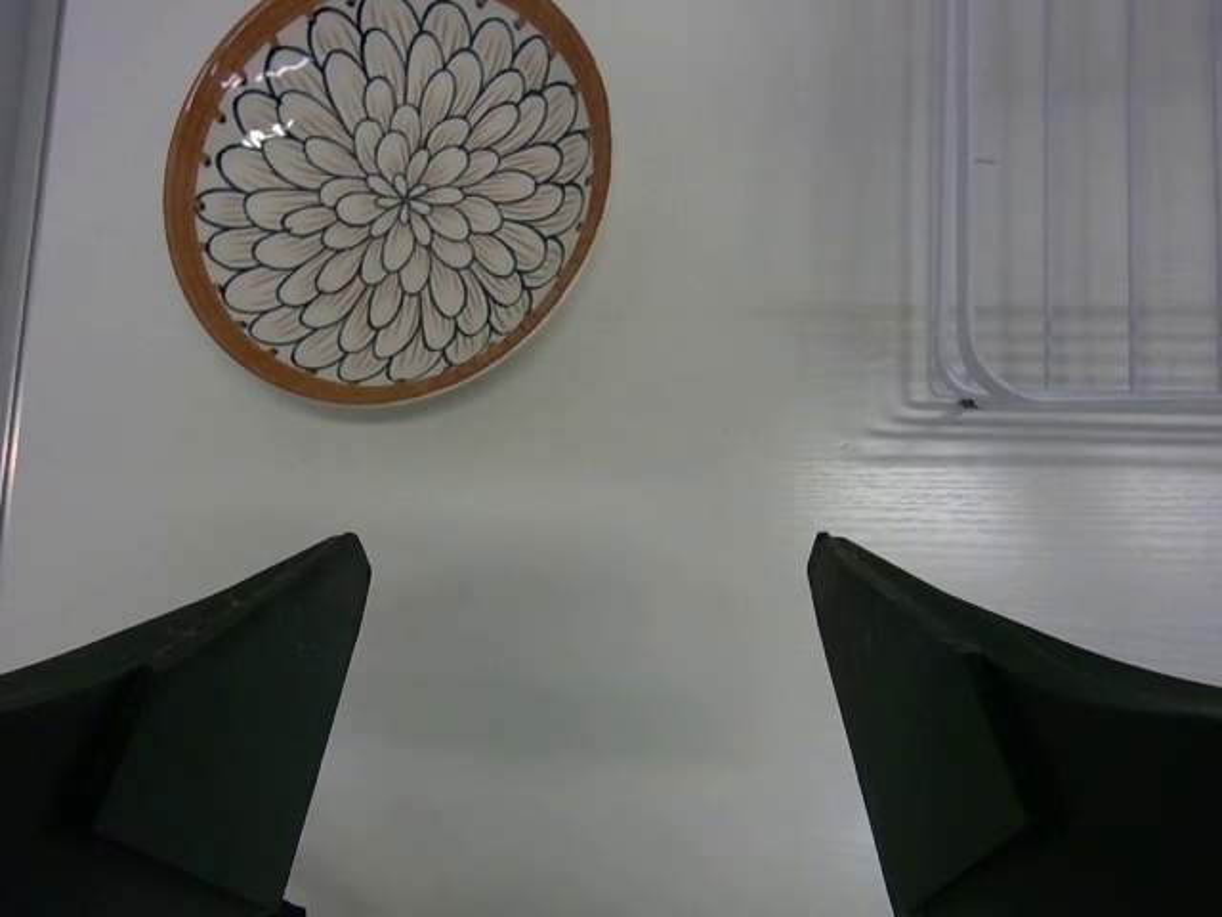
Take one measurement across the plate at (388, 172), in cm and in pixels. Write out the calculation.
Physical span ~ 19.7 cm
Opposite edges: (165, 202), (604, 202)
Apparent span = 604 - 165 = 439 px
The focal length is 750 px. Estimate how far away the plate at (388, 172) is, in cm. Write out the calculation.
Depth = focal length * physical span / apparent span = 750 * 19.7 / 439 = 33.7 cm
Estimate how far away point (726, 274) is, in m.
0.33
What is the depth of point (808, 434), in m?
0.32
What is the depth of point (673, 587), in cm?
31.8
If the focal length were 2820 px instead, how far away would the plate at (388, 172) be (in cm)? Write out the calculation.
Depth = focal length * physical span / apparent span = 2820 * 19.7 / 439 = 126.5 cm
